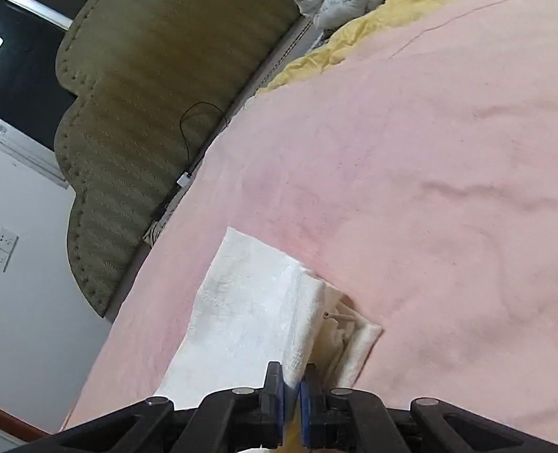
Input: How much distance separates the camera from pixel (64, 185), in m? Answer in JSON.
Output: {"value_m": 1.466}
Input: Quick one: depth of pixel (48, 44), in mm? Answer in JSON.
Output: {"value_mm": 1400}
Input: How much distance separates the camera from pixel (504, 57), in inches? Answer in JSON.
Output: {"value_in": 7.6}
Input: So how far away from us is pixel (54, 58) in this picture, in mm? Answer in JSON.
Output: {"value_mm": 1422}
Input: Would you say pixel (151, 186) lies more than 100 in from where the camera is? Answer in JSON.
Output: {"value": false}
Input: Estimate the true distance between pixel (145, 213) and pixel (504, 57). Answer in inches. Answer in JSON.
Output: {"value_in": 58.9}
